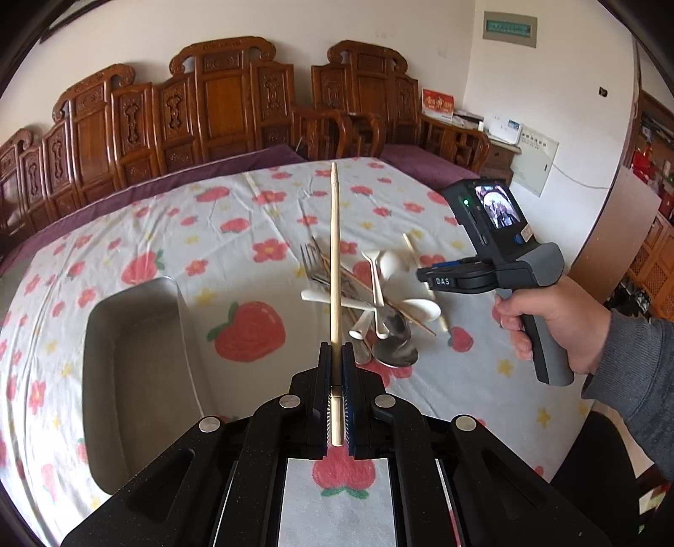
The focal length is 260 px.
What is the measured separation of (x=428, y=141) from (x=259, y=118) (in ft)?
3.274

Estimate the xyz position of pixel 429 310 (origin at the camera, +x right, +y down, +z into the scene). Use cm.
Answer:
(10.7, 2.8, 28.5)

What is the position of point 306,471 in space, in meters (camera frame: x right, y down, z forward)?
(-0.024, 0.147, 0.167)

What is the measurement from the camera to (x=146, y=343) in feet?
0.755

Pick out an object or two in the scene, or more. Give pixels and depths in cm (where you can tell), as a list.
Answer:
- metal tray [139, 357]: 21.7 cm
- grey sleeve [634, 378]
- pale wooden chopstick [334, 252]

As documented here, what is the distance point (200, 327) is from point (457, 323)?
29.8 cm

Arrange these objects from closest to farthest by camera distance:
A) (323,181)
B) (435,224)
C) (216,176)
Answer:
(435,224) → (323,181) → (216,176)

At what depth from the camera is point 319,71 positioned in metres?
0.999

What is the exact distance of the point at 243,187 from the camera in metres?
0.521

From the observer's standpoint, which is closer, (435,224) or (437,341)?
(437,341)

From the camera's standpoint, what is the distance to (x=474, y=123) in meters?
1.357

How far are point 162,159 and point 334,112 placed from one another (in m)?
0.823

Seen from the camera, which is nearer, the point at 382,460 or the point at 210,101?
the point at 382,460

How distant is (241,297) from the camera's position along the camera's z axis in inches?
11.58

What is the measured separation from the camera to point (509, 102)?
1144mm

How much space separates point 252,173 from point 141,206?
0.291m

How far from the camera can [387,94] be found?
3.905ft

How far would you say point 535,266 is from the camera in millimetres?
155
